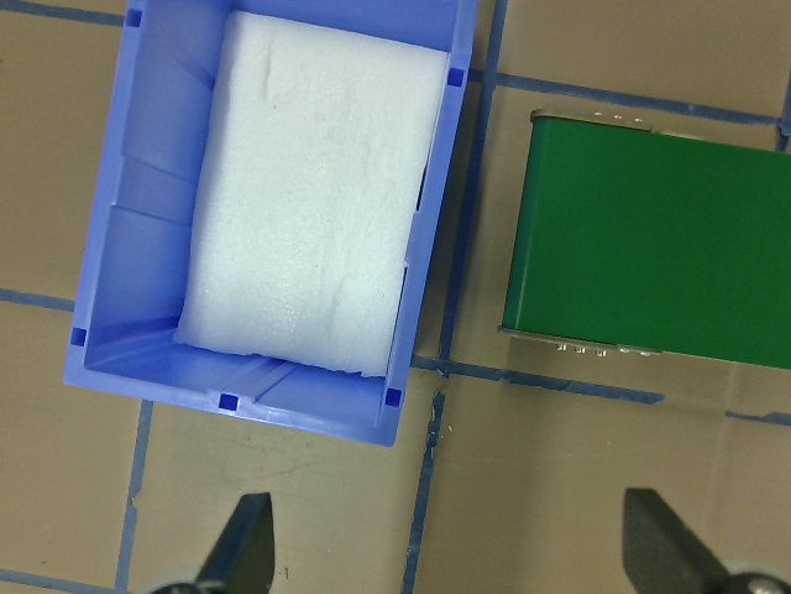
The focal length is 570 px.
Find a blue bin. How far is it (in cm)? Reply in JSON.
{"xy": [125, 352], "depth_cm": 37.7}
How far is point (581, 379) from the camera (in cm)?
47.1
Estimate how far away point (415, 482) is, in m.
0.476
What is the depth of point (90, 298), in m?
0.337
